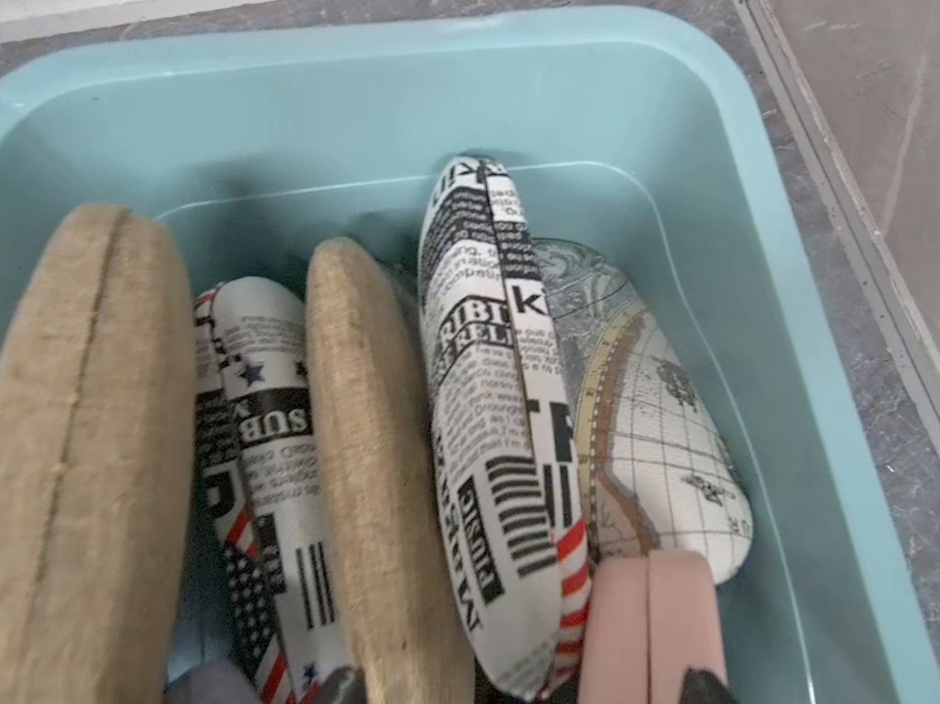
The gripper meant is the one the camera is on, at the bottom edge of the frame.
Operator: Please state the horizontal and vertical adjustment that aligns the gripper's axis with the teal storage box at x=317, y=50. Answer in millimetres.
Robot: The gripper should go 64 mm to the left and 95 mm up.
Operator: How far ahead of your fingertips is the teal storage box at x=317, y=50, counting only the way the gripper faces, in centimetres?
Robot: Approx. 12 cm.
